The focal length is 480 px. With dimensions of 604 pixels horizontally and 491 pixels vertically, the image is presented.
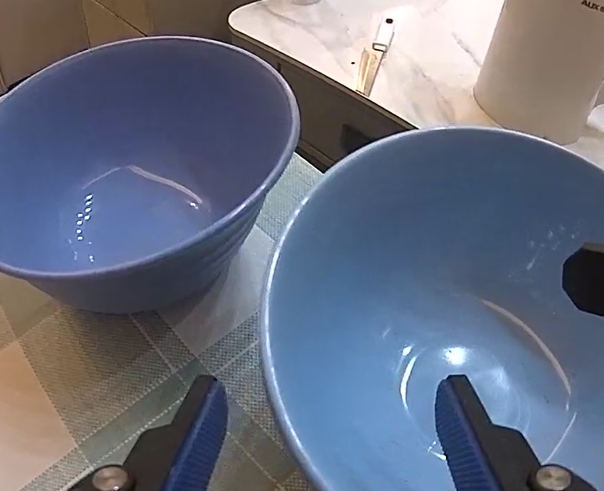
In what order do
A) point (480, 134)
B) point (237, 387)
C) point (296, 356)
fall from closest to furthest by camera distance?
point (296, 356), point (480, 134), point (237, 387)

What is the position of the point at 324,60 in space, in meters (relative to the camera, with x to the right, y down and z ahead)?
(0.028, -0.244, 0.598)

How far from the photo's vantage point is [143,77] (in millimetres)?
261

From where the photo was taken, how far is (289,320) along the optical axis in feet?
0.49

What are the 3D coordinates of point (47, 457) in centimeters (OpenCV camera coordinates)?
(-12.3, 9.9, 18.9)

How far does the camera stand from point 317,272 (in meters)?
0.17

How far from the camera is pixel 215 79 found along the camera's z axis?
0.25 meters

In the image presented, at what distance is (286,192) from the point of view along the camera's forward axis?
0.30m

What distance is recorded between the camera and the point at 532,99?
0.48 metres

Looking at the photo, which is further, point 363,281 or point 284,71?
point 284,71

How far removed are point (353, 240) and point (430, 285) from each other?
51 millimetres

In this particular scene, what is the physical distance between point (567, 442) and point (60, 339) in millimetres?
254

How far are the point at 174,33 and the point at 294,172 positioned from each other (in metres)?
0.53

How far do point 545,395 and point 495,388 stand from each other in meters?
0.03

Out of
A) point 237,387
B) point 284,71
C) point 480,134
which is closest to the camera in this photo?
point 480,134

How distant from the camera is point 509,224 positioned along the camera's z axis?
0.20 m

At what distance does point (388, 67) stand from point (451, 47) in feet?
0.44

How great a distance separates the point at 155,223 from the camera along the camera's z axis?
0.26m

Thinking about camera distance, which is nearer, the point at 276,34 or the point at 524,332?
the point at 524,332

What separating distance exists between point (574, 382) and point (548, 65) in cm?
38.6

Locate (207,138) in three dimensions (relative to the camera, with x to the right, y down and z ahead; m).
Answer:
(-0.055, -0.061, 0.268)

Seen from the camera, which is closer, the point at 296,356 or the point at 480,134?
the point at 296,356

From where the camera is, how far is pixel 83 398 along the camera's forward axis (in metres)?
0.21
